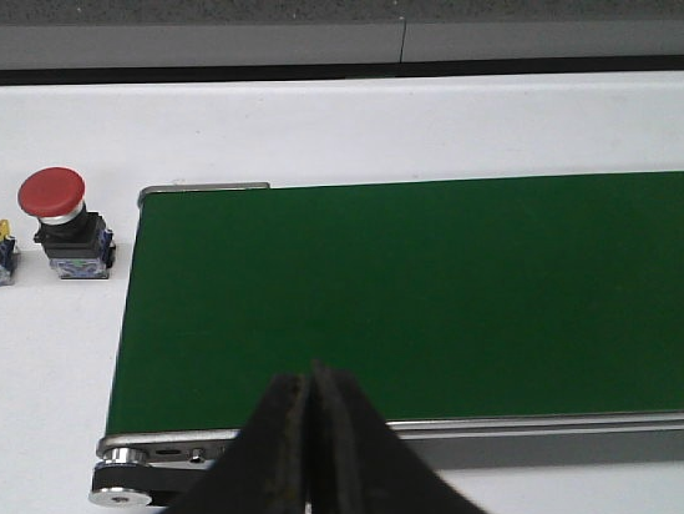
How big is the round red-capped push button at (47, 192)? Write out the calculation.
Real span ≈ 3.7 cm
Edges: (19, 192), (84, 192)
Span in pixels = 84 − 19 = 65 px
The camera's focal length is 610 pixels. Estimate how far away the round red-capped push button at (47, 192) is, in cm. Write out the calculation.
Depth = focal length × real span ÷ span in pixels = 610 × 3.7 ÷ 65 = 34.7 cm
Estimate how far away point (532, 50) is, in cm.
52.3
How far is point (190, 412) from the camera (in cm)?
28.9
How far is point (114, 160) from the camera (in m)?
0.480
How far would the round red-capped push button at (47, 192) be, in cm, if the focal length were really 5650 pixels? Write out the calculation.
Depth = focal length × real span ÷ span in pixels = 5650 × 3.7 ÷ 65 = 321.6 cm
